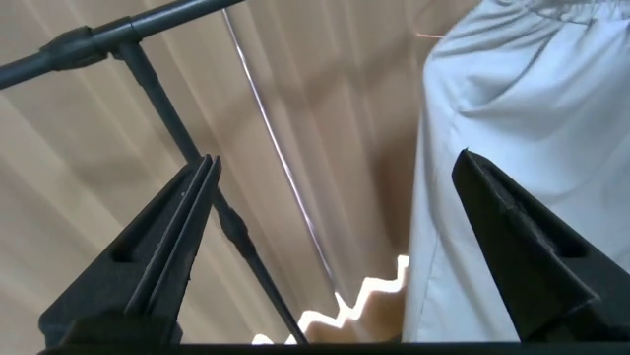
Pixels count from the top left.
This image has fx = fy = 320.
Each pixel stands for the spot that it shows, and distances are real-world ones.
point-to-point distance pixel <255, 301>–pixel <314, 303> ... 233 millimetres
pixel <82, 99> distance from lens ... 538 millimetres
measured depth of pixel <570, 238> ... 106 millimetres
pixel <314, 303> camera distance ... 1130 millimetres
pixel <225, 337> depth estimate ... 1061 millimetres
nearest pick (pixel <349, 177>, pixel <165, 45>) ... pixel <165, 45>
